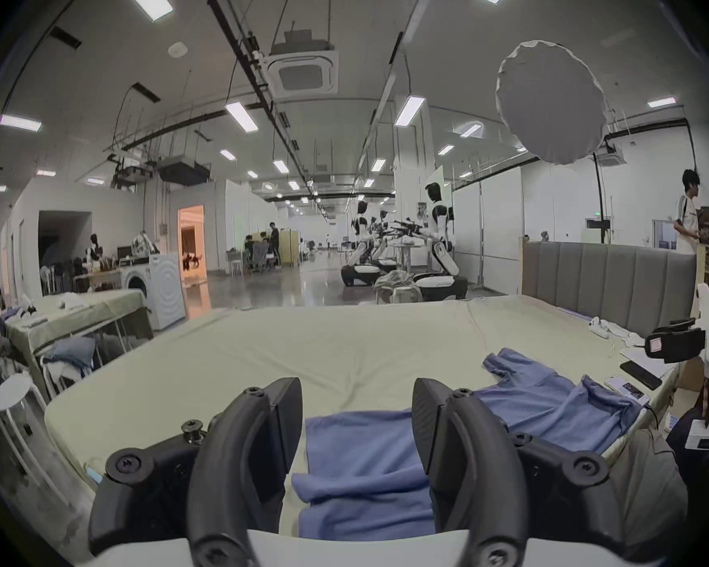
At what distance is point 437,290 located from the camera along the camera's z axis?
8.868 ft

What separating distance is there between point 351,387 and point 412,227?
2.390 meters

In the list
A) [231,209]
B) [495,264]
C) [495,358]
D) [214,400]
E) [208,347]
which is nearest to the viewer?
[214,400]

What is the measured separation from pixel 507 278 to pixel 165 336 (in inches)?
142.72

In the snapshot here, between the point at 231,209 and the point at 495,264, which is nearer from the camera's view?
the point at 495,264

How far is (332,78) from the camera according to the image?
2.520m

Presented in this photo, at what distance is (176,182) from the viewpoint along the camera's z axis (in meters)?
5.336

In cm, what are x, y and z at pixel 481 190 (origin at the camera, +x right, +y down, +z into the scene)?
(206.1, -151.0, 320.6)

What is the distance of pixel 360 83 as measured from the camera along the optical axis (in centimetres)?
466.7

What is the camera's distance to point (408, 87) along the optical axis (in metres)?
4.799

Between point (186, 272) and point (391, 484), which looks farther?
point (186, 272)

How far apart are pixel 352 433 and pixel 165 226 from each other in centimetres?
869.0

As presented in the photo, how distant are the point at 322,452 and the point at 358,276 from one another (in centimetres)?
386.1

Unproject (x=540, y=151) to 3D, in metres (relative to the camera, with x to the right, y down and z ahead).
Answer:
(1.258, -0.896, 1.061)

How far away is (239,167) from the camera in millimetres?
7567

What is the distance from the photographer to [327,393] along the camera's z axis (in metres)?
0.485

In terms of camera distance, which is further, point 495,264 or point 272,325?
point 495,264

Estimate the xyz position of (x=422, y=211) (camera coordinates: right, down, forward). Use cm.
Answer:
(184.2, -196.2, 596.5)

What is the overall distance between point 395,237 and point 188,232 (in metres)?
6.910

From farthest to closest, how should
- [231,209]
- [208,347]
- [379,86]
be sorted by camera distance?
1. [231,209]
2. [379,86]
3. [208,347]

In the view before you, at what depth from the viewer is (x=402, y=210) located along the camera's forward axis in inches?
242.51

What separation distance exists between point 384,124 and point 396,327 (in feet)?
25.169

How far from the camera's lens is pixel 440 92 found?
4.852 meters
